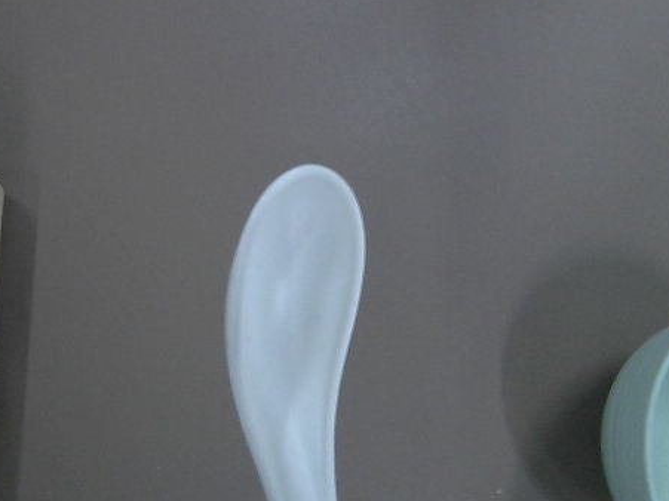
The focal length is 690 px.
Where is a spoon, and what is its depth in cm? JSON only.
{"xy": [295, 282], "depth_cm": 17.3}
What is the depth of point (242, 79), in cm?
32.1
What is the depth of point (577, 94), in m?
0.372
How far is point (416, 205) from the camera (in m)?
0.334
